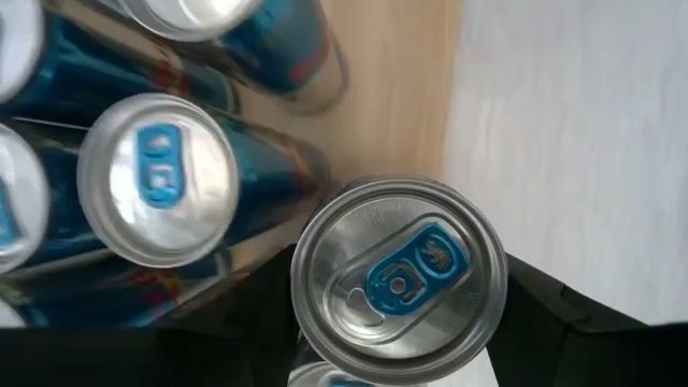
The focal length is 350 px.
Euclidean distance to the blue canned beverage at x=399, y=273 from fingertips (cm): 2
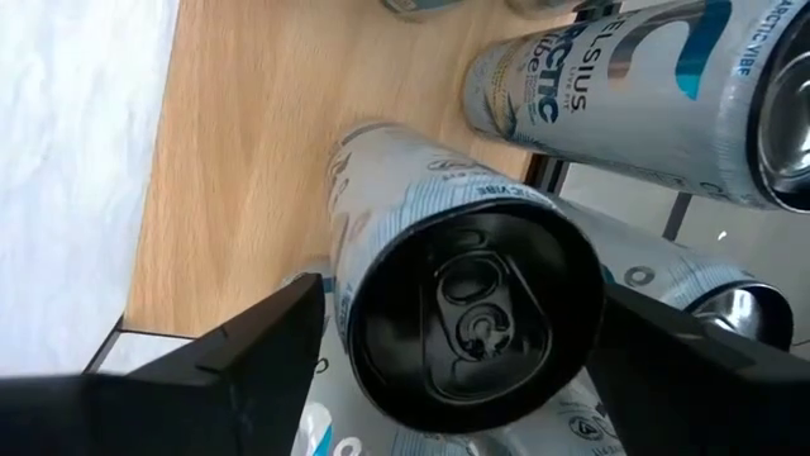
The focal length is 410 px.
Euclidean distance to the upright white can at x=470, y=304 from fingertips (cm): 2
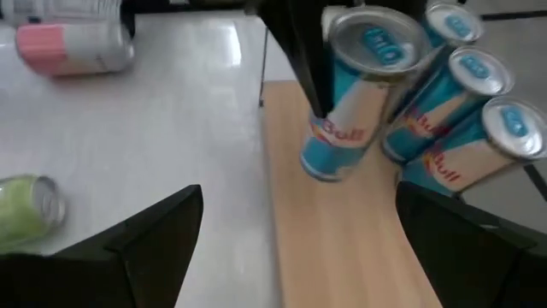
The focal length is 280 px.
Euclidean distance to the board at x=342, y=248 from fingertips (cm): 20
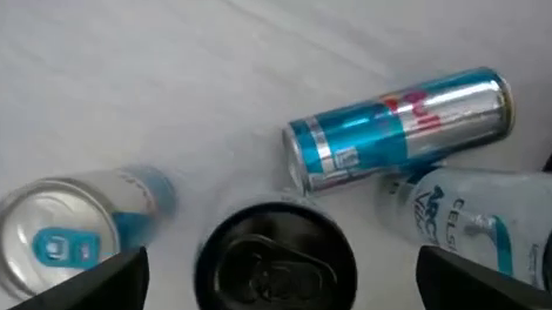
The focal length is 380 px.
Euclidean distance to the silver-topped upright can at x=53, y=243 from fingertips (cm): 10
